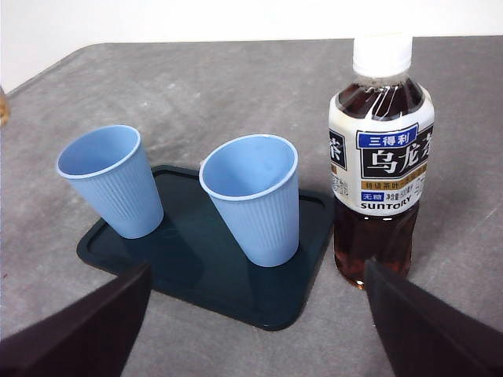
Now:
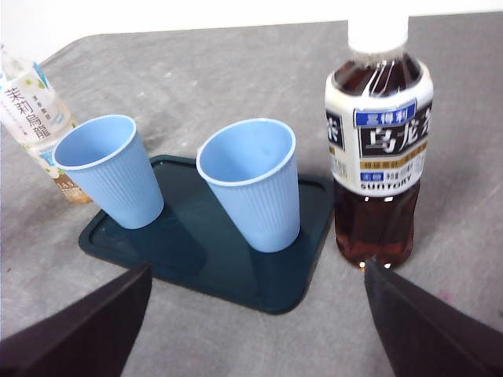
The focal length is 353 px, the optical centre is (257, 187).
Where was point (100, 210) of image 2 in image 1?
[100, 219]
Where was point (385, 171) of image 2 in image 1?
[386, 192]
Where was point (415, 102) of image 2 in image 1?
[416, 126]
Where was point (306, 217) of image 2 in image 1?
[305, 233]
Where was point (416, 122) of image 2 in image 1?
[417, 145]
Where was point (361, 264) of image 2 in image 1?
[359, 282]
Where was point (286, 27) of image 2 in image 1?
[289, 44]
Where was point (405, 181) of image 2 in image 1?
[405, 201]
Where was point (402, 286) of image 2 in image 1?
on the gripper
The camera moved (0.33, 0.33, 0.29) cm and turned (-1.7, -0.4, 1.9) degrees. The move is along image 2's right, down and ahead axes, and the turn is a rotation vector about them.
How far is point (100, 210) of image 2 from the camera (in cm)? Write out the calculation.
In image 1: (100, 219)
Lens distortion: small
With the camera's turn undone = (100, 219) rotated by (1.7, 0.4, -1.9) degrees = (104, 213)
Shift in x = 104 - 100 = 4 px, too small to triangulate
Depth ≈ 42.1 cm
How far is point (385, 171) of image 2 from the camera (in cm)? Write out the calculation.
In image 1: (386, 192)
Lens distortion: small
With the camera's turn undone = (386, 192) rotated by (1.7, 0.4, -1.9) degrees = (389, 177)
Shift in y = 177 - 171 = 6 px, too small to triangulate
Depth ≈ 22.2 cm
